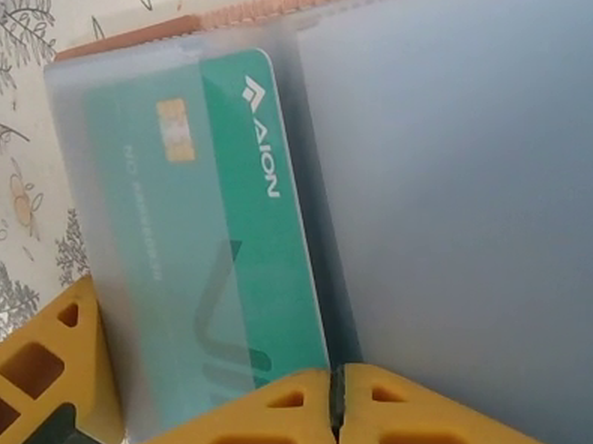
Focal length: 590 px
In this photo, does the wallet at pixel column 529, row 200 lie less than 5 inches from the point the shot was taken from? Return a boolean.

True

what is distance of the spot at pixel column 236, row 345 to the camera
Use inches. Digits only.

4.2

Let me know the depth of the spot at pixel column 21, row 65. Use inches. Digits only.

6.5

